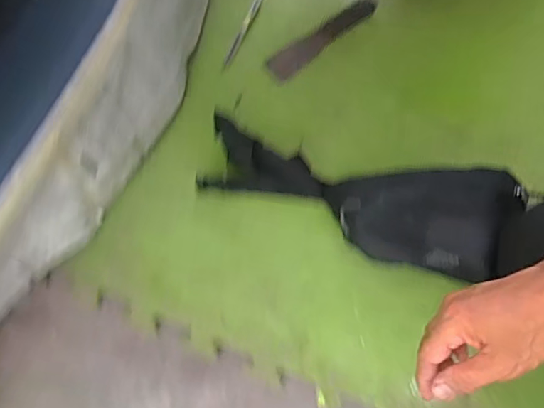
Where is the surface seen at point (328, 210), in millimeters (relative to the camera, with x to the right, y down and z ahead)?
(73, 9, 623)

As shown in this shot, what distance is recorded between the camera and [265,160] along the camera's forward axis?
2.085ft

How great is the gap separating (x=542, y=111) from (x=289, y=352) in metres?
0.48

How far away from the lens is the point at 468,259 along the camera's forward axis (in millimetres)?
550

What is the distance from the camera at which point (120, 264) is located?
60.4 cm

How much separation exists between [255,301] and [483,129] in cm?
38.9

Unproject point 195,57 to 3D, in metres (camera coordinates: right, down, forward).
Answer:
(-0.111, -0.214, 0.712)

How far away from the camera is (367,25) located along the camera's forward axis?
721mm

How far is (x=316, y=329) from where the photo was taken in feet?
1.90

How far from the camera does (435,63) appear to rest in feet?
2.31

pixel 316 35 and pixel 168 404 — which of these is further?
pixel 316 35

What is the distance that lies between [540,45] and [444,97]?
15.7cm

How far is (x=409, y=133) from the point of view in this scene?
684mm

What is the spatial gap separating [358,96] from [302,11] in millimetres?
159

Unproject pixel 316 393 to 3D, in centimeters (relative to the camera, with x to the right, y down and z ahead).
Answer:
(5.2, 22.2, 57.0)

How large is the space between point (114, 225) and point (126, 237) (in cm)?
2.6

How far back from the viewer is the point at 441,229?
1.824 feet

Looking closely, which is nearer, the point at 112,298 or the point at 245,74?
the point at 112,298

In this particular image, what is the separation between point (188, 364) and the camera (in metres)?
0.59

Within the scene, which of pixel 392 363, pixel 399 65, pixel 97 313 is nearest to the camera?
pixel 392 363

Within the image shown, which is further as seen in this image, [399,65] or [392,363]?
[399,65]

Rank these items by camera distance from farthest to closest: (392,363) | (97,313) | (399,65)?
(399,65)
(97,313)
(392,363)

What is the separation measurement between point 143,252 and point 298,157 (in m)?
0.24
